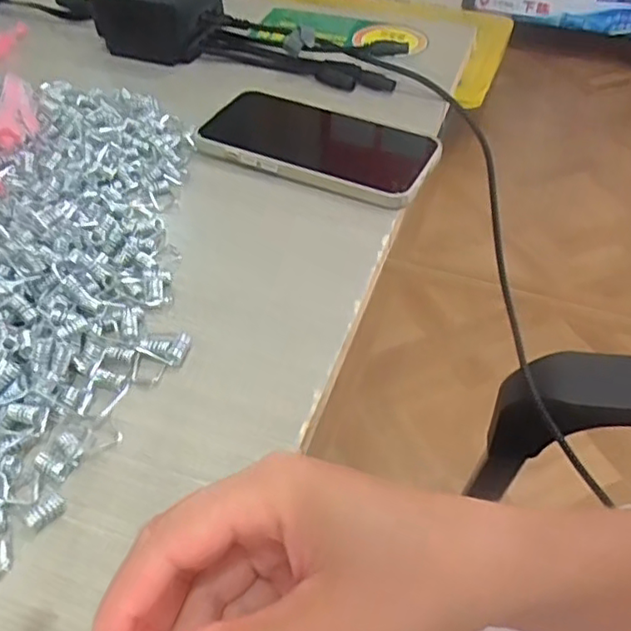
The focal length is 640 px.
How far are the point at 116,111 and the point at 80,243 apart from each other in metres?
0.148

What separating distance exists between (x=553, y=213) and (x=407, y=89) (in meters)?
1.204

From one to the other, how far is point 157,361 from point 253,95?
23.5cm

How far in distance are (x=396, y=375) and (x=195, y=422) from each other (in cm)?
94.8

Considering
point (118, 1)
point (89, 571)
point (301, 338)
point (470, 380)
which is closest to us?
point (89, 571)

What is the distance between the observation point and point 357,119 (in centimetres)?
41.9

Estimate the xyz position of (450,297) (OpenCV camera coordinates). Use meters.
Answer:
(0.289, -0.038, 1.368)

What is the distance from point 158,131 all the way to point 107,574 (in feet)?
0.939

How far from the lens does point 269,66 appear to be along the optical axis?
0.491m

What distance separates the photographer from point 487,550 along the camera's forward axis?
187 mm

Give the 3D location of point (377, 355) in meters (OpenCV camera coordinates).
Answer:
(0.117, 0.076, 1.212)

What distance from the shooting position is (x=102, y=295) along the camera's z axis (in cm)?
31.3

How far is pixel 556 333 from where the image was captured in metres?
1.272

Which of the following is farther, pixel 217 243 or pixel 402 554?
pixel 217 243

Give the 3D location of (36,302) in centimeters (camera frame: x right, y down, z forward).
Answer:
(-12.8, -0.6, 29.4)

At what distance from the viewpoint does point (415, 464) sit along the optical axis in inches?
41.80

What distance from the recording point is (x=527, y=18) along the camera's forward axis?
2184 millimetres

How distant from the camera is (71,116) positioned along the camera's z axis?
430 mm

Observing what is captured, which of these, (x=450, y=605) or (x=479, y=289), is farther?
(x=479, y=289)

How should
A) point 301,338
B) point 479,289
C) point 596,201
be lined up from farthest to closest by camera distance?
1. point 596,201
2. point 479,289
3. point 301,338

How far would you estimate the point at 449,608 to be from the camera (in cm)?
18.1

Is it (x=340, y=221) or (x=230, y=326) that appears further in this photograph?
(x=340, y=221)

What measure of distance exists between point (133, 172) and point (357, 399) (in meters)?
0.801
